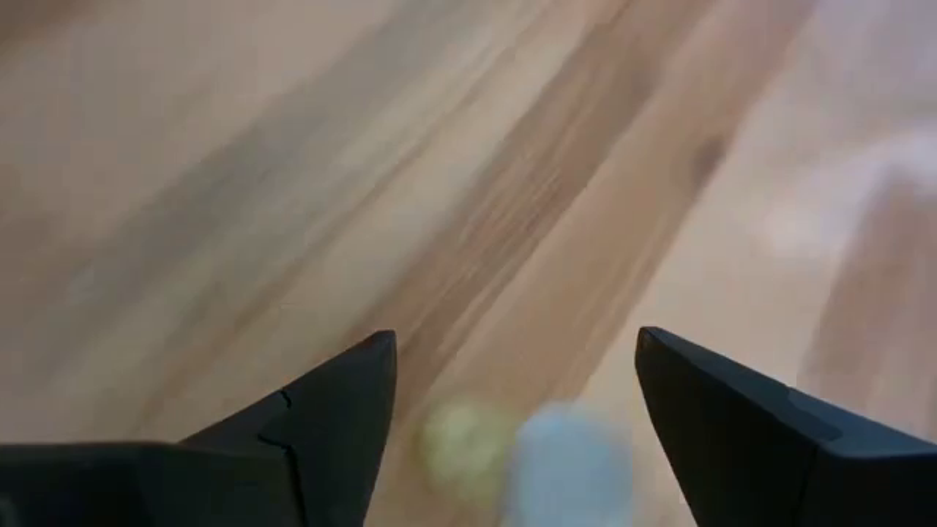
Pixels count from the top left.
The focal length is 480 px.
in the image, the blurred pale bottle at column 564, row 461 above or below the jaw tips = Below
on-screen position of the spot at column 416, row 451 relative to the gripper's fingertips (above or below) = Below
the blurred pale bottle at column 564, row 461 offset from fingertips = Right: 1.9 cm, then down: 5.5 cm, then forward: 2.5 cm
